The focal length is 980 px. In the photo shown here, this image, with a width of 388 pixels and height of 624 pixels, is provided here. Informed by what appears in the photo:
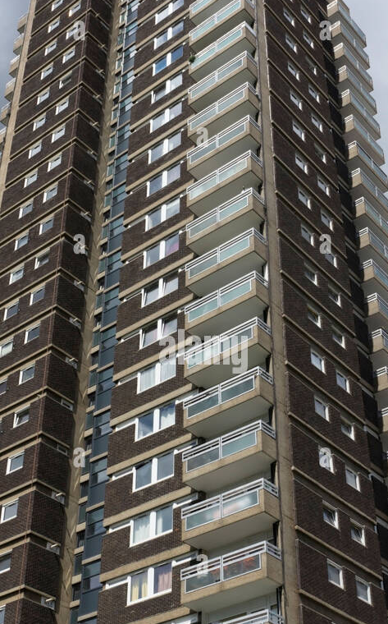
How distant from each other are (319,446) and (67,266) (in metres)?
17.5

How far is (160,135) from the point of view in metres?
47.1

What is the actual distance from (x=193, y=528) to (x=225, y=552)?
1444mm

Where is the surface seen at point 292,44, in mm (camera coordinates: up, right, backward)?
(13547, 5020, -50947)

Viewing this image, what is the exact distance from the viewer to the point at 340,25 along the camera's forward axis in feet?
193

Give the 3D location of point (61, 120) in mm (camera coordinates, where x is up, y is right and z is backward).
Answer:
(10430, -7220, -54516)

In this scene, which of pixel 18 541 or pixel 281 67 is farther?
pixel 281 67

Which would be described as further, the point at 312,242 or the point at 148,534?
the point at 312,242

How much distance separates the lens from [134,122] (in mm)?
49784

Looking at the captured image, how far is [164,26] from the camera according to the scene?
53329 mm

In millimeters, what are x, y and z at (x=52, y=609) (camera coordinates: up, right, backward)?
(-11364, -5438, -36671)

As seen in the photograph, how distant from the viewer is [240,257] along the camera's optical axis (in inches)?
1473

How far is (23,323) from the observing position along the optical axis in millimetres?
46310

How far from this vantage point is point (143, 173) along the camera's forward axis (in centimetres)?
4625

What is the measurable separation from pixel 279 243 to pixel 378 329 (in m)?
9.67

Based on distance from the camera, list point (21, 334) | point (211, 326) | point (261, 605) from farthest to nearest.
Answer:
point (21, 334) → point (211, 326) → point (261, 605)

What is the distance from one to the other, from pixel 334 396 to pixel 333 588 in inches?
338

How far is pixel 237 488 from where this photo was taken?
1205 inches

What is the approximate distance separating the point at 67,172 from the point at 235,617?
2783cm

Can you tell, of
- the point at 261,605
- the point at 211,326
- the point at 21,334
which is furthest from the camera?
the point at 21,334

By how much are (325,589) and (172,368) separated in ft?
34.3

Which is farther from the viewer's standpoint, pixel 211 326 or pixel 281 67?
pixel 281 67

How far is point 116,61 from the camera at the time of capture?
57.8m
